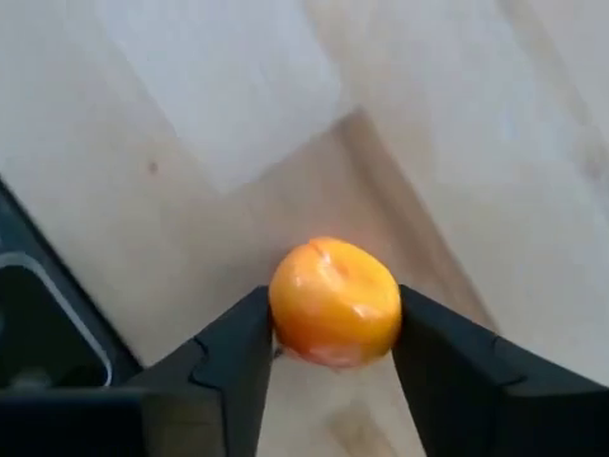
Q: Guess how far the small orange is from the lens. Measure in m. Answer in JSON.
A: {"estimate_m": 0.084}
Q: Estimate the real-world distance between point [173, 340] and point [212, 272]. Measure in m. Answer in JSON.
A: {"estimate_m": 0.024}
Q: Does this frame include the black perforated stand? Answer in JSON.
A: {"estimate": false}
